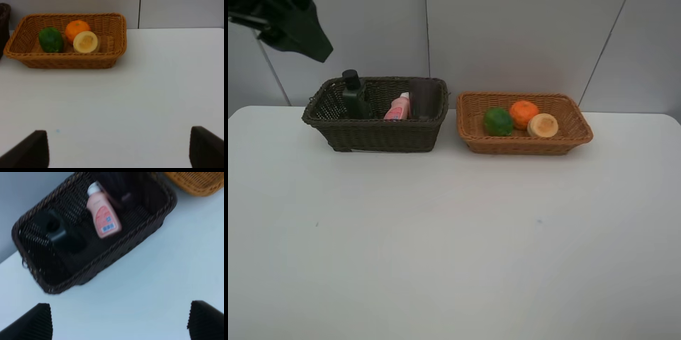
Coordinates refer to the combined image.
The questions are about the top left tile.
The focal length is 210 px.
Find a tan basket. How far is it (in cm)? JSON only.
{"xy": [69, 62], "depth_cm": 50.1}
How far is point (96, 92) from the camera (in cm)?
47.8
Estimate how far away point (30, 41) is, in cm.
59.0
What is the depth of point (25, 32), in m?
0.575
